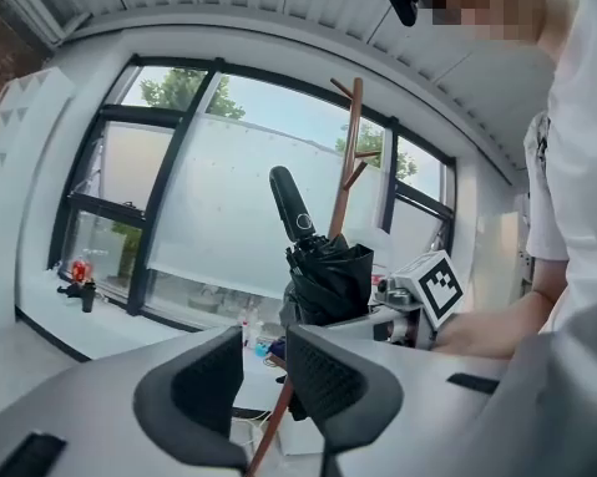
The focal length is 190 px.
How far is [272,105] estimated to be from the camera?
4.377 ft

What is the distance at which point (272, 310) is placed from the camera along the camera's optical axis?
4.417 feet

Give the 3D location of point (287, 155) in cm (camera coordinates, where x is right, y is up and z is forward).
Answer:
(-7.2, 63.0, 134.9)

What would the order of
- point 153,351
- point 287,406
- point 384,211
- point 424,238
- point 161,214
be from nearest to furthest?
point 153,351, point 287,406, point 161,214, point 384,211, point 424,238

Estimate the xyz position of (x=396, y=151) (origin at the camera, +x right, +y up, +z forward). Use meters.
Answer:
(0.865, 0.739, 1.492)

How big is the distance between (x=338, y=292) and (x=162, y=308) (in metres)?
1.46

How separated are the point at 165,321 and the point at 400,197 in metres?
2.11

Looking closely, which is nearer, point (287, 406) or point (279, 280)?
point (287, 406)

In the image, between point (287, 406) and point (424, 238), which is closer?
point (287, 406)

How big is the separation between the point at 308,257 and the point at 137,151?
5.429 feet

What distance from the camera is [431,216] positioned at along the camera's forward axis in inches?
67.77

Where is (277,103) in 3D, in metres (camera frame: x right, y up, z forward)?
(-0.141, 1.107, 1.345)

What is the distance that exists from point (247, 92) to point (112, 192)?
1.37 metres

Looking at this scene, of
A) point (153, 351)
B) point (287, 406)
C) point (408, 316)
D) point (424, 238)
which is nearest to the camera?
point (153, 351)

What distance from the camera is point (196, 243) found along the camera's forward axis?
1.16 meters

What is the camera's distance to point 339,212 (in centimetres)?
47.2

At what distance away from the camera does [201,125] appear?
1174 millimetres

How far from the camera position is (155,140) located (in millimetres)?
1091

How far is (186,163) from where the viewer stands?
3.757 feet

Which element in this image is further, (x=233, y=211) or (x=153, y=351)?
(x=233, y=211)

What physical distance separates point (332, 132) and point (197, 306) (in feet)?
5.72

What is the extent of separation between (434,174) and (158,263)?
2703mm

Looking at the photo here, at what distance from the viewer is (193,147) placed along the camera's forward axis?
1.16 metres
